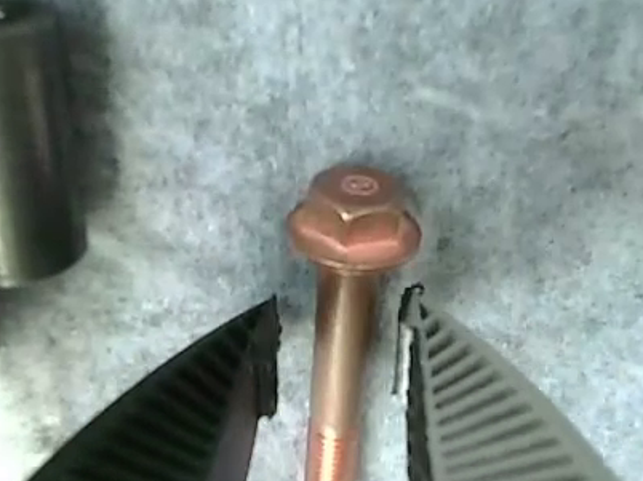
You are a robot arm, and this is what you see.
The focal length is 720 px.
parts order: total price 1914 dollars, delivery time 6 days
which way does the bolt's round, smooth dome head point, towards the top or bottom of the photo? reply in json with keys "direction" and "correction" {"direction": "top", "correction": "the head isn't a smooth round dome, it's hexagonal with a flange"}
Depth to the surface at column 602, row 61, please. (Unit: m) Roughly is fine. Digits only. 0.12
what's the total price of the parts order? 1914 dollars
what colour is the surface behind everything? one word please grey
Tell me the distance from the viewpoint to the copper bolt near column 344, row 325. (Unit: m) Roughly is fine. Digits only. 0.12
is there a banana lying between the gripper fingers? no, there's no banana
